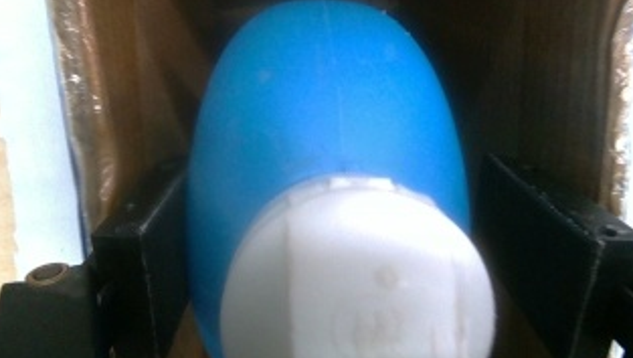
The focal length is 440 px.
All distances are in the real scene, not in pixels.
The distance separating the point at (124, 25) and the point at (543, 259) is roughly 9.5 cm.
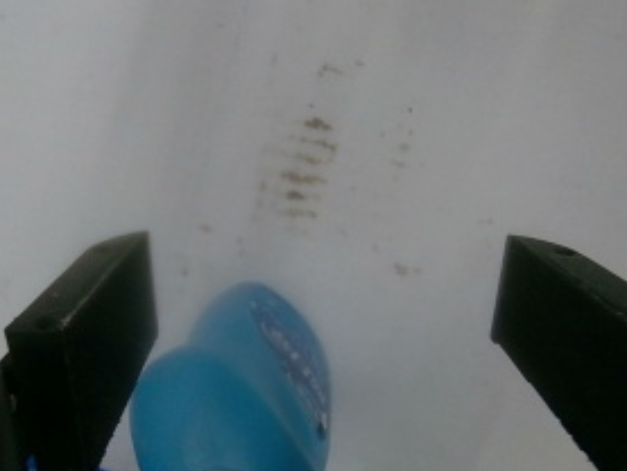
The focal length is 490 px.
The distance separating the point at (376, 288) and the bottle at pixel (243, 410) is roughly 16.8 cm.
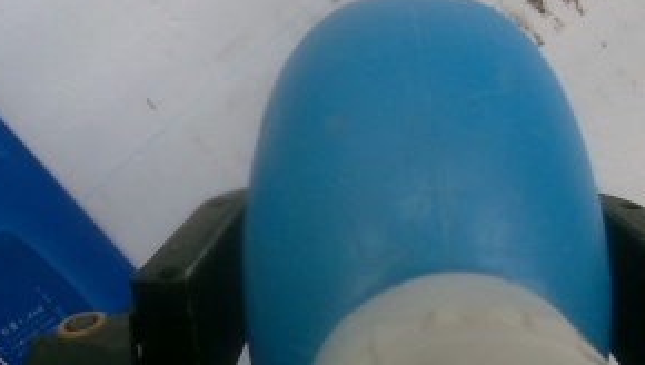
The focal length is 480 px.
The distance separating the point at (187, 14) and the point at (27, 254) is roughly 11.4 cm.
